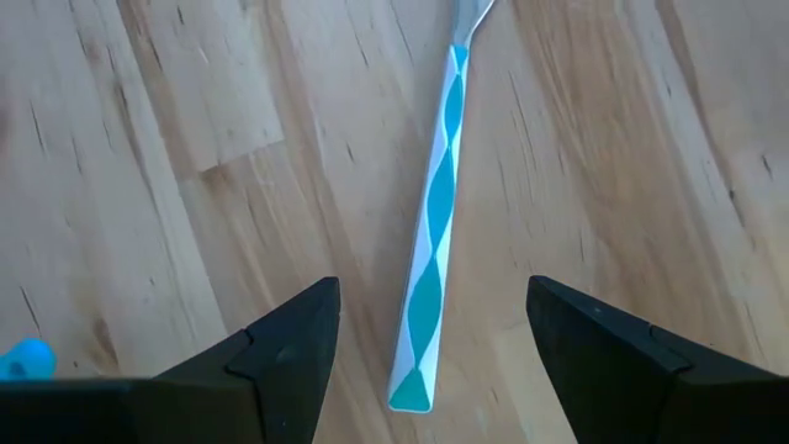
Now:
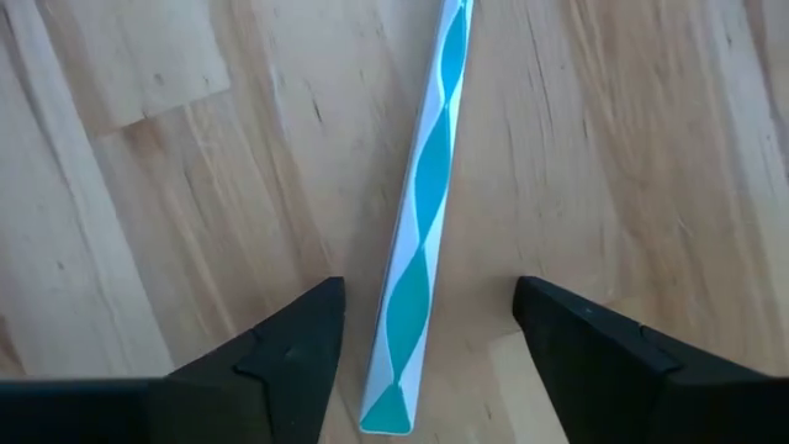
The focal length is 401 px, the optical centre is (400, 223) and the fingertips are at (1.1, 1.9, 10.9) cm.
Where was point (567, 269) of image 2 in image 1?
[556, 272]
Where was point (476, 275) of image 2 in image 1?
[481, 281]
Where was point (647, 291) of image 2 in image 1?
[622, 288]
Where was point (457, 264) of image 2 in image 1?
[467, 273]
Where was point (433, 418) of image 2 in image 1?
[448, 398]
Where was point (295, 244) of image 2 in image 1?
[333, 257]
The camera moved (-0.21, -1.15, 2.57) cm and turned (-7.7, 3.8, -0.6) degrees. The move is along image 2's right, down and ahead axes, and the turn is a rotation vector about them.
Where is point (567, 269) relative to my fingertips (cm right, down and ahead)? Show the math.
Same point in image 1: (556, 272)
Lens distortion: small
With the camera's turn undone = (556, 272) rotated by (7.7, -3.8, 0.6) degrees = (525, 219)
Shift in y = 219 - 269 = -50 px
Pixels from centre = 219 - 223 = -4 px
Depth = (focal length · move down - pixels from centre · move ahead) / shift = (401 · (-1.15) - (-4) · 2.57) / (-50) = (-461.15 - (-10.28)) / (-50) = -450.87 / (-50) = 9.0 cm
Right of the camera = (x - centre x) · depth / focal length = (567 - 400) · 9.0 / 401 = 3.7 cm
Down from the camera = (y - centre y) · depth / focal length = (269 - 223) · 9.0 / 401 = 1.0 cm
Offset = (right, down, depth) - fingertips = (3.7, 1.0, 9.0) - (1.1, 1.9, 10.9) = (2.6, -0.9, -1.9) cm
Would the fingertips close on that exact spot? maybe
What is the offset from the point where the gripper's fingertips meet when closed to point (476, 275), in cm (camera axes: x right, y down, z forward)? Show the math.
Same point in image 1: (481, 281)
Lens distortion: small
With the camera's turn undone = (481, 281) rotated by (7.7, -3.8, 0.6) degrees = (453, 227)
Shift in y = 227 - 275 = -48 px
Pixels from centre = 227 - 223 = 4 px
Depth = (focal length · move down - pixels from centre · move ahead) / shift = (401 · (-1.15) - 4 · 2.57) / (-48) = (-461.15 - 10.28) / (-48) = -471.43 / (-48) = 9.8 cm
Right of the camera = (x - centre x) · depth / focal length = (476 - 400) · 9.8 / 401 = 1.9 cm
Down from the camera = (y - centre y) · depth / focal length = (275 - 223) · 9.8 / 401 = 1.3 cm
Offset = (right, down, depth) - fingertips = (1.9, 1.3, 9.8) - (1.1, 1.9, 10.9) = (0.8, -0.6, -1.1) cm
Would the fingertips close on that exact spot? yes
